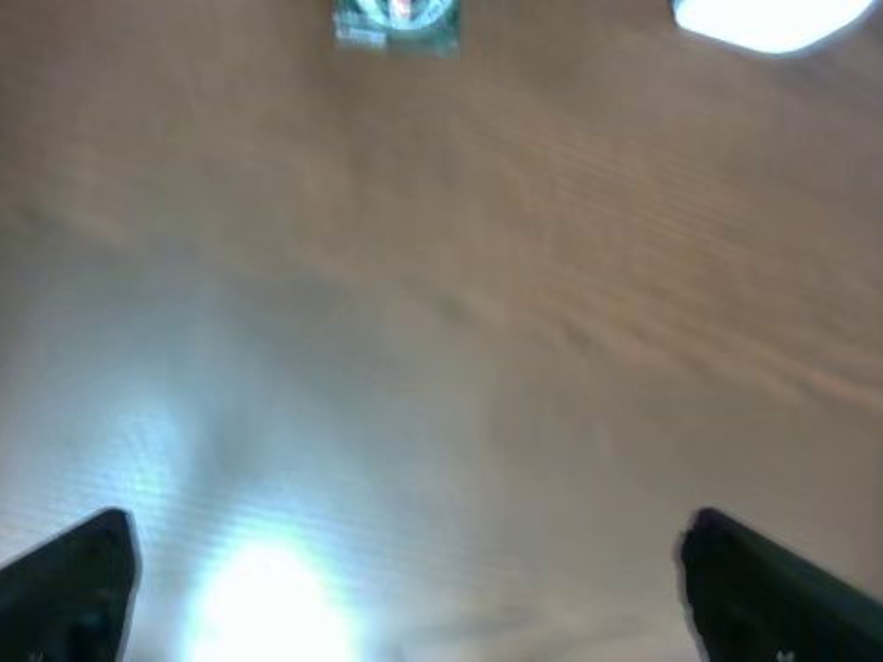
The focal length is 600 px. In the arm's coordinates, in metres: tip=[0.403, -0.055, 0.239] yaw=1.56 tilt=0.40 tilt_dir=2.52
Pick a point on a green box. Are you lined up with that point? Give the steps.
Green box: at (394, 26)
Going straight down, the gripper lands at: (301, 334)
Offset right in the picture ≈ 0.047 m
Offset up in the picture ≈ 0.162 m
Picture right, in the arm's axes = (cos(yaw), sin(yaw)) = (cos(1.56), sin(1.56)) = (0.011, 1.000)
Picture up, in the arm's axes = (-sin(yaw), cos(yaw)) = (-1.000, 0.011)
Move = offset right × picture right + offset up × picture up = 0.047 × (0.011, 1.000) + 0.162 × (-1.000, 0.011) = (-0.161, 0.049) m
Target = tip + move = (0.403, -0.055) + (-0.161, 0.049) = (0.242, -0.006) m
Length of the move = √((-0.161)² + 0.049²) = 0.168 m
Lined up (within 0.02 m)? 0.168 ≥ 0.02, so no
